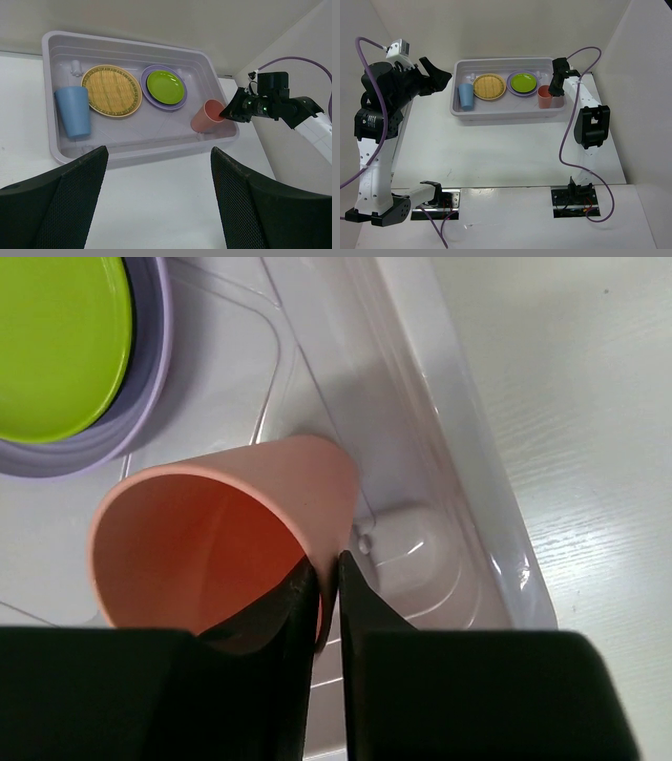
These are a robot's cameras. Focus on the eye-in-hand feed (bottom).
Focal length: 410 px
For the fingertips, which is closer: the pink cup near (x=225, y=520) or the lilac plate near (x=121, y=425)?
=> the pink cup
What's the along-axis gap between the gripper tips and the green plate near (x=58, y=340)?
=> 5.3 inches
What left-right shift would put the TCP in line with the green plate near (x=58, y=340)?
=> 6.1 inches to the left
